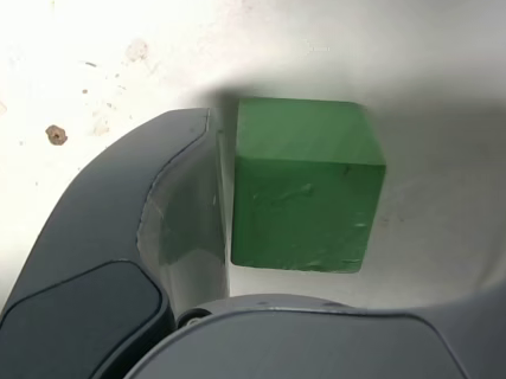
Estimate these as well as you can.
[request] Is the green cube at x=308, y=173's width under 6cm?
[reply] yes
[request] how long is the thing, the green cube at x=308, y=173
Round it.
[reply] 0.05m
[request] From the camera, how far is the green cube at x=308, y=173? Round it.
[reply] 0.12m
